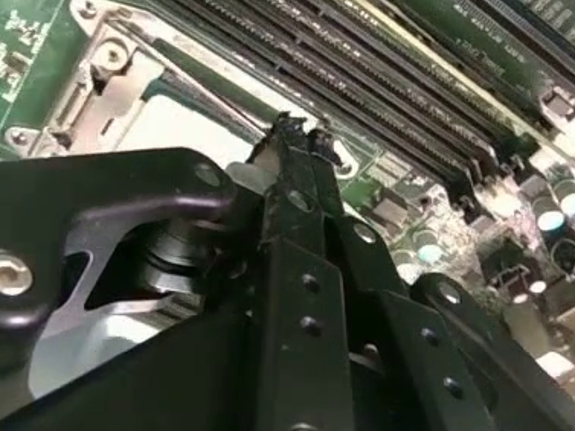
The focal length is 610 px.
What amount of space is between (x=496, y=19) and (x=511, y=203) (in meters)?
0.06

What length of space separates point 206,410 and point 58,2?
0.454 ft

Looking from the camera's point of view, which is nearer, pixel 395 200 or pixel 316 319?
pixel 316 319

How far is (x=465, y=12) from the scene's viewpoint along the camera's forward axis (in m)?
0.17

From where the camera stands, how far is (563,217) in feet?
0.67

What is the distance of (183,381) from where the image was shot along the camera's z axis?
0.07 m

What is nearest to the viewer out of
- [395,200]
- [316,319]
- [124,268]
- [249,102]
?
[316,319]

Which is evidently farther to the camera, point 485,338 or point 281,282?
point 485,338

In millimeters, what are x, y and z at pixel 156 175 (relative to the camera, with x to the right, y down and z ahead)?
(-22, -7, 100)

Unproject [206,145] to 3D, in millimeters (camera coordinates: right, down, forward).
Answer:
(-26, -22, 189)

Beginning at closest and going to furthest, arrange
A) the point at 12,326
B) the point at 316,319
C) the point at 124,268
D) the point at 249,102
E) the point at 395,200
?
1. the point at 12,326
2. the point at 316,319
3. the point at 124,268
4. the point at 249,102
5. the point at 395,200

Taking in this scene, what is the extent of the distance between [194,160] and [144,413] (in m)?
0.05

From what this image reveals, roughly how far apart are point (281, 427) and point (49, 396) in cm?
2.5

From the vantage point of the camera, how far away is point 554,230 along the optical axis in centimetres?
21.5

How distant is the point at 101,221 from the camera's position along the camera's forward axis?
0.288 ft

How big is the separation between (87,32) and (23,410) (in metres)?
0.13

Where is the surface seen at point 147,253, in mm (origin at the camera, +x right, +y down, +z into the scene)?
(-25, 7, 106)

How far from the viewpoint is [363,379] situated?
9.0 cm

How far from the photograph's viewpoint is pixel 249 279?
0.10 meters

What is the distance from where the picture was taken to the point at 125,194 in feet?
0.30

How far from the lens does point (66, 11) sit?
0.550 feet

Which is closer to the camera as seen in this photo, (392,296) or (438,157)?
(392,296)

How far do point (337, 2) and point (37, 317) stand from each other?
0.12 m
